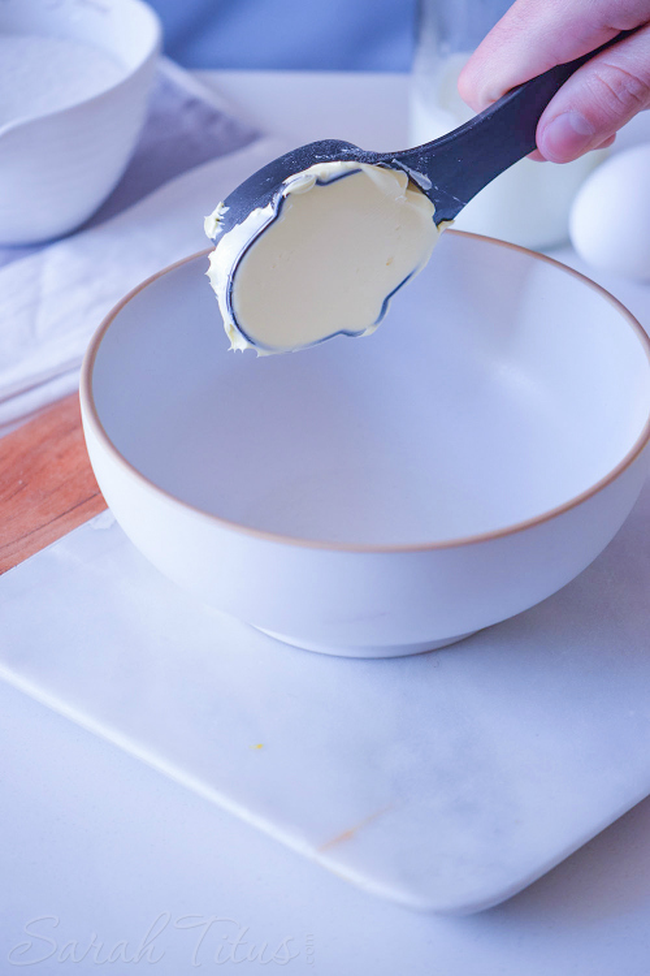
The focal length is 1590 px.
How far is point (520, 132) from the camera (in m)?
0.371
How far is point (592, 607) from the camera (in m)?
0.362
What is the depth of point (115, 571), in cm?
37.3
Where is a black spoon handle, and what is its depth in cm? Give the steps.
Position in the image: (488, 141)
Endpoints: (425, 193), (633, 31)
Apparent size = √((633 − 425)² + (193 − 31)²) = 264 px
Physical size ≈ 6.1 cm
Depth = focal length × physical size ÷ apparent size = 1590 × 6.1 ÷ 264 = 36.7 cm
